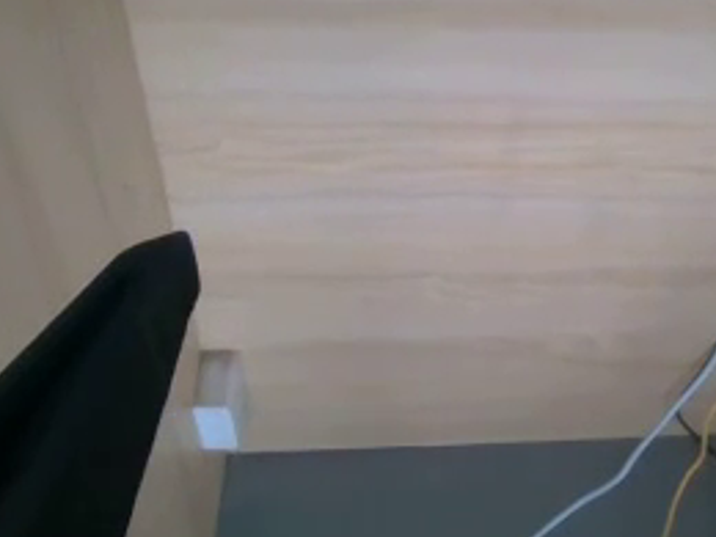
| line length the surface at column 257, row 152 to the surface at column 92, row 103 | 8 in |
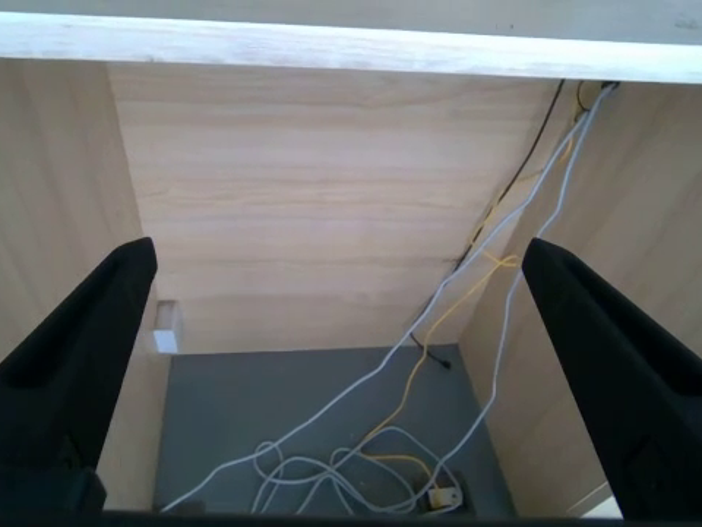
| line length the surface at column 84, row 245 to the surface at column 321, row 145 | 17 in |
